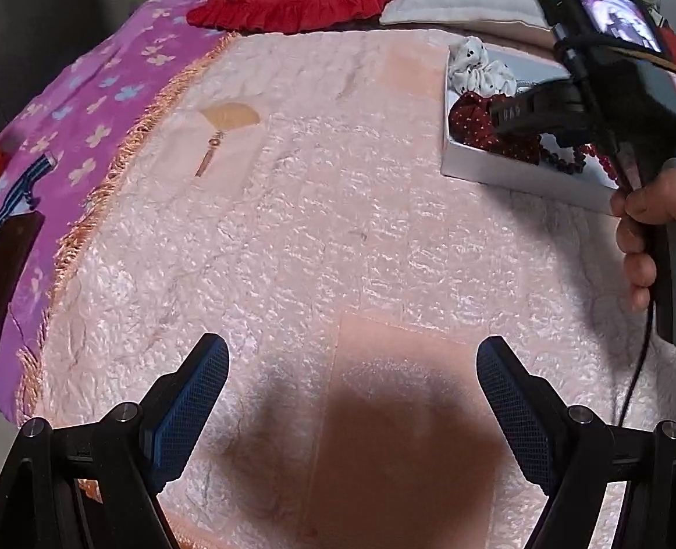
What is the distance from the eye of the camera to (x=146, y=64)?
422 millimetres

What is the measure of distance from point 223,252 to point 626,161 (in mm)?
252

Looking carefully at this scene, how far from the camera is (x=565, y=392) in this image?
0.174 metres

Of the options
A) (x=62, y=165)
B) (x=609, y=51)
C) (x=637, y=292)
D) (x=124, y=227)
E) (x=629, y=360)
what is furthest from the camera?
(x=62, y=165)

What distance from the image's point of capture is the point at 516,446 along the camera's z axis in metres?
0.078

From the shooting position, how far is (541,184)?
241 mm

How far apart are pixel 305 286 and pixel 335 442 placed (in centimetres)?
9.5

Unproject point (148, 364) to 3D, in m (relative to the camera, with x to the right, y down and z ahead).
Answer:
(-0.116, 0.056, 0.193)

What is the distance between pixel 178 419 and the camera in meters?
0.078

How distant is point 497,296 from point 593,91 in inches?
5.34

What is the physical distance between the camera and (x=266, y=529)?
147 mm

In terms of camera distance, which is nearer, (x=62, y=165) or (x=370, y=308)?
(x=370, y=308)

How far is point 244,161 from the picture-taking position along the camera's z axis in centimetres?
28.1

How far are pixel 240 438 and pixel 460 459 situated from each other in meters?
0.115

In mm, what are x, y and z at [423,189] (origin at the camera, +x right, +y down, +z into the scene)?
(64, -63, 257)

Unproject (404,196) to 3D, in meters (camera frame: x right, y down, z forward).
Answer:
(0.048, -0.056, 0.254)

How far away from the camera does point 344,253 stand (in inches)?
9.08

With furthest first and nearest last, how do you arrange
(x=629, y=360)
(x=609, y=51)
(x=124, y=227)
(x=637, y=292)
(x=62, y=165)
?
(x=62, y=165), (x=124, y=227), (x=629, y=360), (x=637, y=292), (x=609, y=51)

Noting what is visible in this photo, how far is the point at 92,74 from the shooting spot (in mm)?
433

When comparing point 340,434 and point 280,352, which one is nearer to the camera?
point 340,434

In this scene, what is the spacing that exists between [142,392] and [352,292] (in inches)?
5.63

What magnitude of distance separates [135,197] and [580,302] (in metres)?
0.355

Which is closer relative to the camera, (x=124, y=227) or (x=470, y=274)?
(x=470, y=274)
